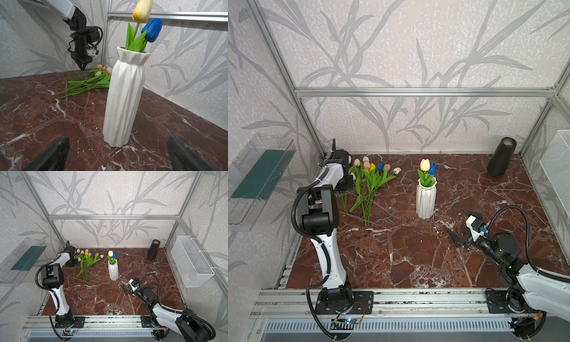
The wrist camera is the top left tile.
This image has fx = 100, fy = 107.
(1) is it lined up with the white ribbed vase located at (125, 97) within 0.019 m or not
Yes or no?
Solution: no
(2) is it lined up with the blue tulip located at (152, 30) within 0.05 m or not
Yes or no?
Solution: no
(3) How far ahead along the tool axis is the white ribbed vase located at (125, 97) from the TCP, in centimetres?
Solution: 11.7 cm
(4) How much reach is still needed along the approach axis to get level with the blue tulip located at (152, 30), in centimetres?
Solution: 15.2 cm
